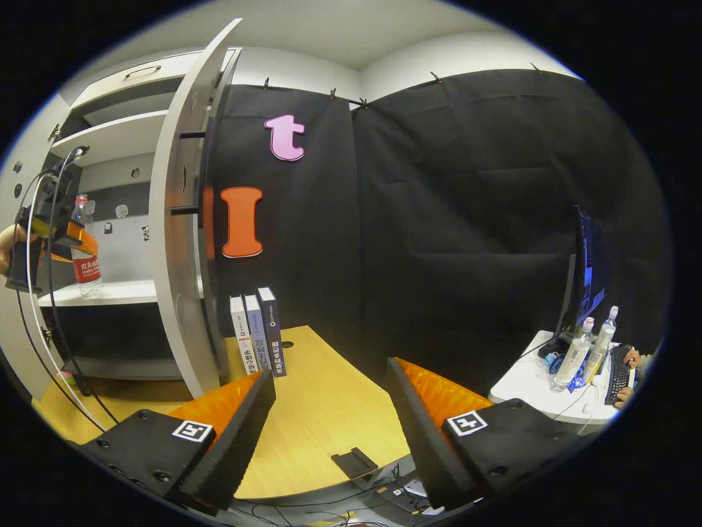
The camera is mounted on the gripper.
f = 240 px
Which lies at a shorter distance from the camera: the spot at pixel (299, 209) or the spot at pixel (492, 329)?
(1) the spot at pixel (492, 329)
(2) the spot at pixel (299, 209)
Answer: (1)
please estimate depth for the spot at pixel (399, 260)
(1) 41.1 inches
(2) 81.0 inches
(3) 314.8 inches
(4) 159.7 inches
Answer: (1)
What distance separates the spot at pixel (129, 290) from the camera?
(1) 7.6 inches
(2) 13.5 inches
Answer: (2)
